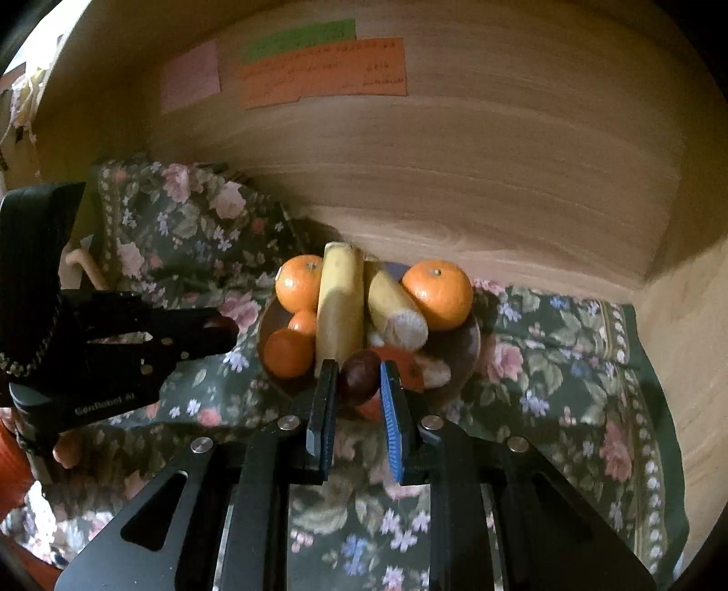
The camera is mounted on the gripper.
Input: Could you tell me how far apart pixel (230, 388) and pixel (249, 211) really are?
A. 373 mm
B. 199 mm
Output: B
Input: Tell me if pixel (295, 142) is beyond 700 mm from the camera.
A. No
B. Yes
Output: A
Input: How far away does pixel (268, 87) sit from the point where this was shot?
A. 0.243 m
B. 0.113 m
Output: A
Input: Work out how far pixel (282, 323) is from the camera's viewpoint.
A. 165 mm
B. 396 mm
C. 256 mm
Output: C
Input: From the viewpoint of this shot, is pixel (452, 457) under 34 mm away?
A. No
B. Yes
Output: A
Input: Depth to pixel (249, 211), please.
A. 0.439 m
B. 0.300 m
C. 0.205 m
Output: B
